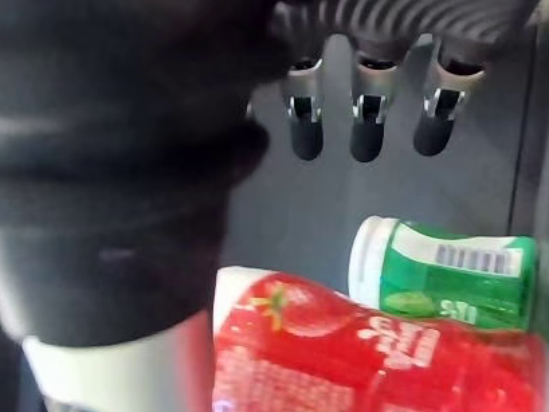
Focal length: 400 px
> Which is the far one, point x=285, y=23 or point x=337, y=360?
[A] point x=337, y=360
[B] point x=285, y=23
A
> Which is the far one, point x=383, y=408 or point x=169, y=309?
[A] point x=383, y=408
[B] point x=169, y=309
A
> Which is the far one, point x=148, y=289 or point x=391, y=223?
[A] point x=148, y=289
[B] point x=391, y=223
B
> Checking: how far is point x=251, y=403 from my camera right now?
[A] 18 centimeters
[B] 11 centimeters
B
